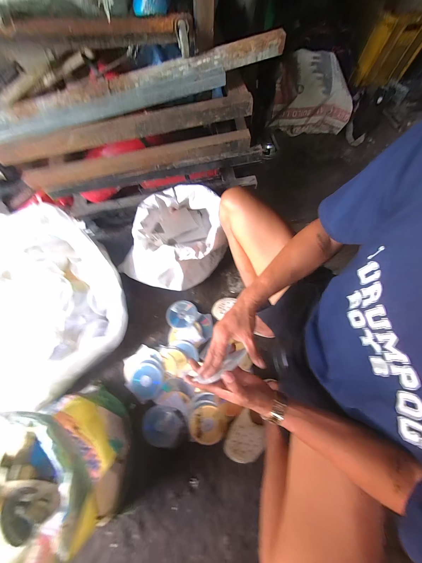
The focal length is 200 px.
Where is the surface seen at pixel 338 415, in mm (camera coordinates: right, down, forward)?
(233, 245, 373)

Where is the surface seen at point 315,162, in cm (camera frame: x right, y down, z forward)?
(57.4, -65.3, 111.6)

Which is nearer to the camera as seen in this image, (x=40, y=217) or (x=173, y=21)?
(x=173, y=21)

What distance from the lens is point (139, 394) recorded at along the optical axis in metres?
0.725

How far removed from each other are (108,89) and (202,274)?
604 mm

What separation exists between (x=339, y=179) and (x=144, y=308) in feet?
3.879

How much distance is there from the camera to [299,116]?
3.406ft

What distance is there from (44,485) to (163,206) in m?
0.814

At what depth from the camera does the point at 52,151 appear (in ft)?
1.878

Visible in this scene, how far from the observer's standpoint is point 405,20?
3.324 feet

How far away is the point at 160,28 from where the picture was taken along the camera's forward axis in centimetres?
53.6

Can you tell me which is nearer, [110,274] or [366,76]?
[110,274]

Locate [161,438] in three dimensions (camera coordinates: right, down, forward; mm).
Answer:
(-162, 515, 671)

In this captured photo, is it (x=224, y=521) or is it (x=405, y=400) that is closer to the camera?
(x=405, y=400)

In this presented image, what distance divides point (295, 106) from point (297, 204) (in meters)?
0.468

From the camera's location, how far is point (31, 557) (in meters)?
0.303

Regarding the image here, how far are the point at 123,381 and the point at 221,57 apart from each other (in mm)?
1052

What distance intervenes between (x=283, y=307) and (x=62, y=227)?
733 mm

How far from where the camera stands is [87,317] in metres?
0.677

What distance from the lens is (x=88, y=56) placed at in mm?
600

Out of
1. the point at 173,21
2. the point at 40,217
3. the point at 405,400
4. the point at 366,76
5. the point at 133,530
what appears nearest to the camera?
the point at 405,400

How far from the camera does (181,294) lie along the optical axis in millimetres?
876

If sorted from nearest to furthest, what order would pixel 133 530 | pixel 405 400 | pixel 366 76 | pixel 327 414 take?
pixel 405 400 < pixel 327 414 < pixel 133 530 < pixel 366 76
